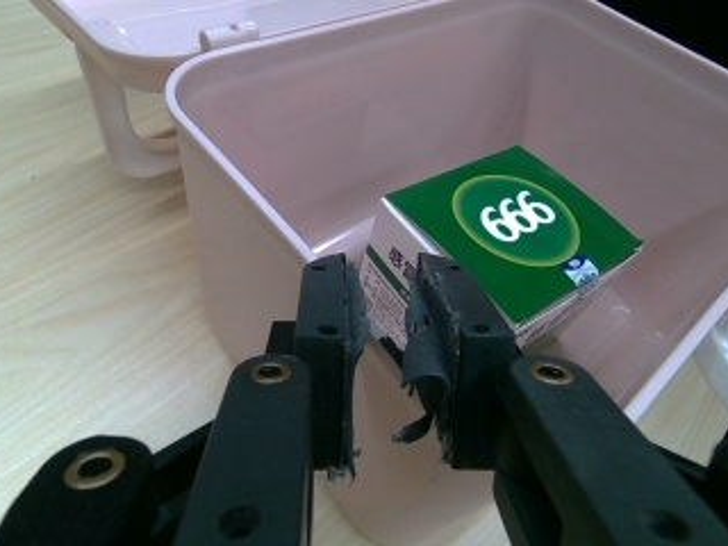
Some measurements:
more remote of the spot at (465, 32) and the spot at (631, 287):
spot at (631, 287)
depth at the spot at (271, 367) (mm):
72
the spot at (208, 331) camera range (mm):
236
